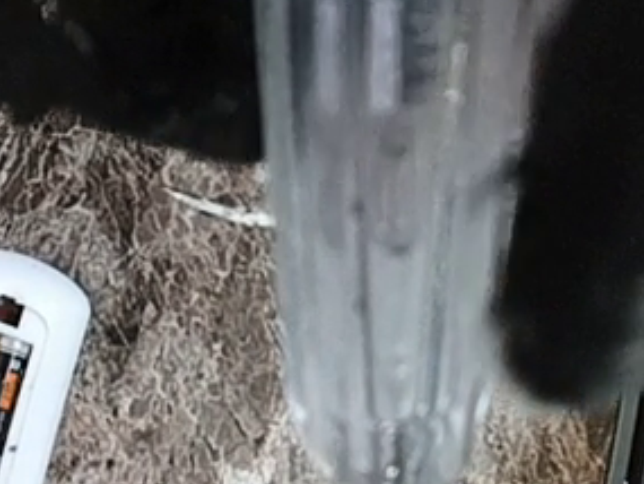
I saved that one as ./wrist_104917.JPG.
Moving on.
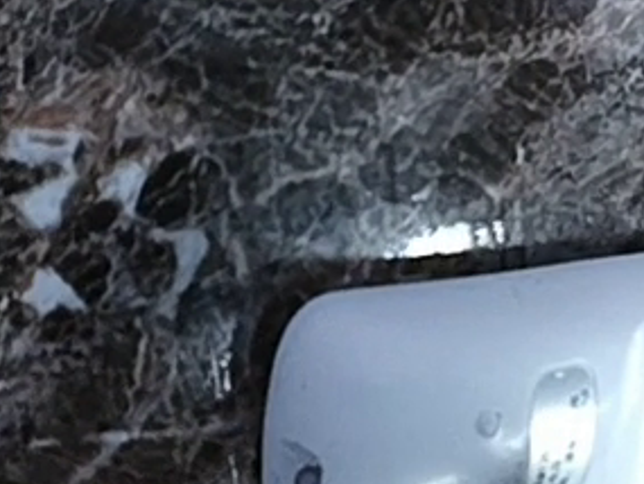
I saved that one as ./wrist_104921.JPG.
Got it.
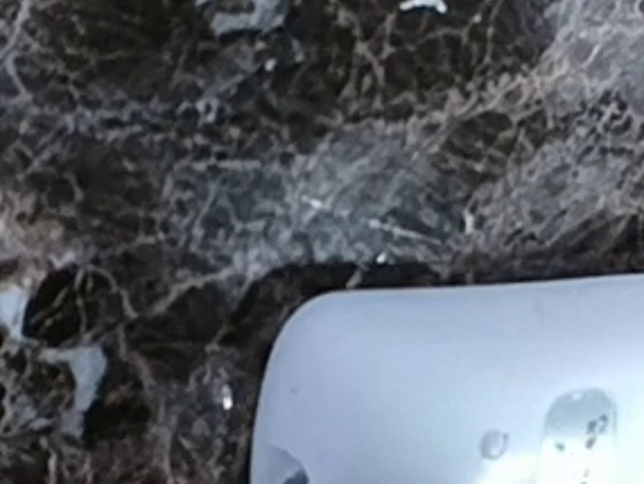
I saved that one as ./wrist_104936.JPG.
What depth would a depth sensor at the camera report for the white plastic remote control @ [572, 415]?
It's about 9.1 centimetres away.
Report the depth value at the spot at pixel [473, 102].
Approximately 9.8 centimetres.
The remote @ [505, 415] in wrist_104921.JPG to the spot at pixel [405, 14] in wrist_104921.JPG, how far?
Estimated: 5.4 centimetres.
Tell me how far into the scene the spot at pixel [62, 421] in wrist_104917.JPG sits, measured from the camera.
It's about 22.1 centimetres away.
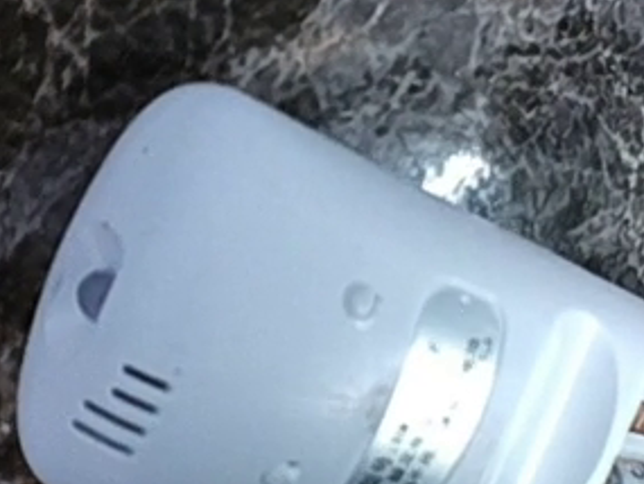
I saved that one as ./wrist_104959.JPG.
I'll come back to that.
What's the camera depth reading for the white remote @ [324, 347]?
Estimated at 7.0 centimetres.
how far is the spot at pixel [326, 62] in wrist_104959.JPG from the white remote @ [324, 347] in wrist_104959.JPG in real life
3.4 centimetres or so.
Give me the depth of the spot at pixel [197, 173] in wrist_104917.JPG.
Its depth is about 25.0 centimetres.
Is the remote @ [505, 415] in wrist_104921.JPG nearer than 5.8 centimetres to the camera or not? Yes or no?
no
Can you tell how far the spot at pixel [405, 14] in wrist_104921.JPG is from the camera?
Looks like 10.0 centimetres.
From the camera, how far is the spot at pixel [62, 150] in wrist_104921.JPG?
Close to 8.4 centimetres.
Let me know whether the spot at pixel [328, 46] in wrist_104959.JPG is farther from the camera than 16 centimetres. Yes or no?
no
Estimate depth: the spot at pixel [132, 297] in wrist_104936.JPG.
Somewhere near 8.7 centimetres.
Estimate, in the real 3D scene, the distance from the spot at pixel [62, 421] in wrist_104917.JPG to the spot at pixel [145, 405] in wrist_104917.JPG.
Around 2.6 centimetres.
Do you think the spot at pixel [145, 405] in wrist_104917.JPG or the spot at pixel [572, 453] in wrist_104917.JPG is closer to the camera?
Looks like the spot at pixel [145, 405] in wrist_104917.JPG.
